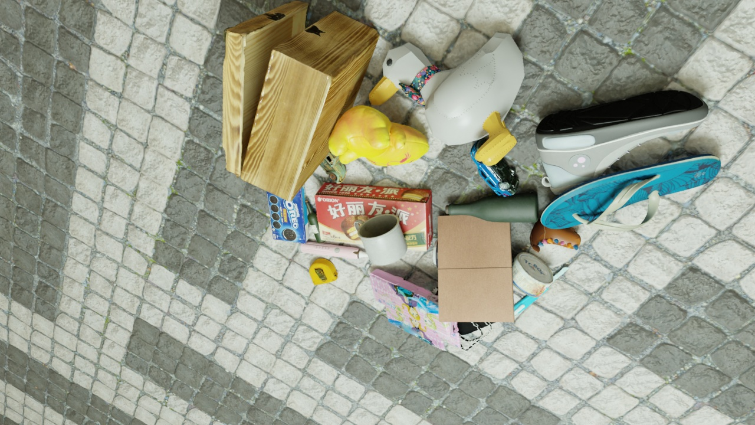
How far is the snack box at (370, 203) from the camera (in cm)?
111.8
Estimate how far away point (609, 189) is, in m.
0.88
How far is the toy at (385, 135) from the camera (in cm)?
97.5
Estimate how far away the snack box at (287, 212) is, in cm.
119.9
